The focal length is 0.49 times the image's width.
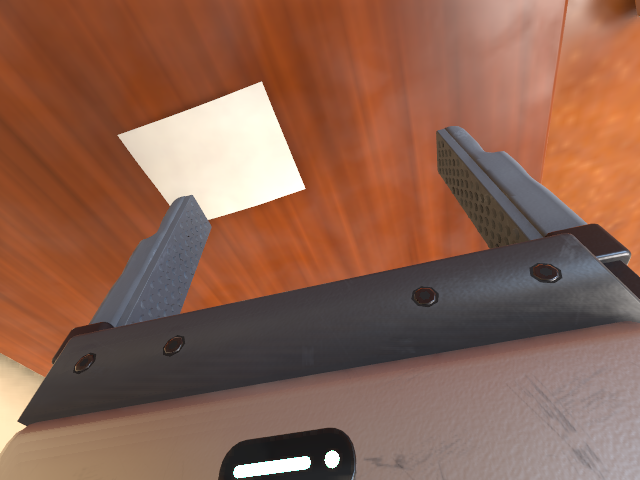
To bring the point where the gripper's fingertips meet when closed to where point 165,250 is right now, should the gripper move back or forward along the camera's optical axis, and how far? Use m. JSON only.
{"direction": "back", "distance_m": 0.029}

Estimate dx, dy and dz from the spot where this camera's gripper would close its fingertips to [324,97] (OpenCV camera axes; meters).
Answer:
(0.005, -0.053, 0.031)

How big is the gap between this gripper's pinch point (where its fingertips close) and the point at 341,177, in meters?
0.067

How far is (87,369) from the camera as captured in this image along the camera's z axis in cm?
6.7

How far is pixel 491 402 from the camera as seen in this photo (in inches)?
1.70

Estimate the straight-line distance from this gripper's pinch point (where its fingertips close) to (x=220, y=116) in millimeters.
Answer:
74

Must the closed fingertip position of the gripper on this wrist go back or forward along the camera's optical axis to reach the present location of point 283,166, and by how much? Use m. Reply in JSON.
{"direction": "forward", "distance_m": 0.055}

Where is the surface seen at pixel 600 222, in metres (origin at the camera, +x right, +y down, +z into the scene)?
(1.111, -0.069, 1.292)

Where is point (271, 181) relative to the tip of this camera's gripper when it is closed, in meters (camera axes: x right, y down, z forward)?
(-0.029, -0.011, 0.060)

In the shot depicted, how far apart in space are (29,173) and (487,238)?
0.254 meters

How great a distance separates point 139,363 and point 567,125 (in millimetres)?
1314

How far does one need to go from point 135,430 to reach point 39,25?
194mm

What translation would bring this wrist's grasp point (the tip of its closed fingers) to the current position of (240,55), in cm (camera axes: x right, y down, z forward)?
(-3.8, -6.7, 1.5)

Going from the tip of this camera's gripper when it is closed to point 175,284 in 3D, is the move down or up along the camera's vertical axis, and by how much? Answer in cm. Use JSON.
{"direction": "down", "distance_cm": 4.3}

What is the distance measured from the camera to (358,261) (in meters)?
0.264

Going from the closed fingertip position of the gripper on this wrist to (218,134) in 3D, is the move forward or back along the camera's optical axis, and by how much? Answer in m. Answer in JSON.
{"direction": "forward", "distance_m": 0.037}

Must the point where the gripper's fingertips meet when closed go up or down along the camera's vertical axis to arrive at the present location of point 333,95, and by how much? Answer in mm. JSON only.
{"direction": "up", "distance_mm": 54}

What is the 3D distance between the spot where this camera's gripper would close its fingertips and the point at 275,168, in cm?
6.3

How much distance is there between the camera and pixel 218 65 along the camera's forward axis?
0.168 metres

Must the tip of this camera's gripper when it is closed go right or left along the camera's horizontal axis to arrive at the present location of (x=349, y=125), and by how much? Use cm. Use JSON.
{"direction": "right", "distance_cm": 2.0}
